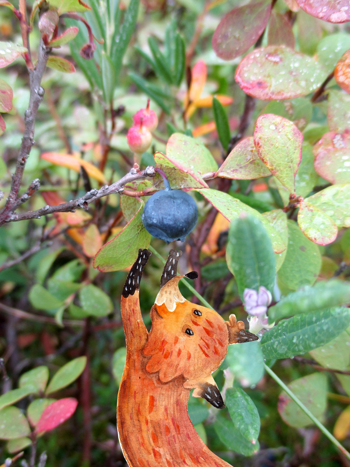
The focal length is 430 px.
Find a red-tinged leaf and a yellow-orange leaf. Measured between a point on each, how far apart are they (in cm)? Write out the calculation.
Red-tinged leaf: pixel (278, 73), depth: about 9.2 cm
Yellow-orange leaf: pixel (74, 164), depth: about 11.9 cm
Difference in the image plane: about 5.2 cm
Depth difference = 11.9 - 9.2 = 2.7 cm
Straight-line distance = sqrt(difference in the image plane^2 + depth difference^2) = sqrt(5.2^2 + 2.7^2) = 5.9 cm
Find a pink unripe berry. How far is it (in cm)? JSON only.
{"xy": [146, 118], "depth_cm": 10.0}
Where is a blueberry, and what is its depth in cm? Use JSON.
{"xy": [170, 215], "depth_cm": 7.8}
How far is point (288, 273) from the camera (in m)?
0.094
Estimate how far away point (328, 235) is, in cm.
7.9
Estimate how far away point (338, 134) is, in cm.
9.3
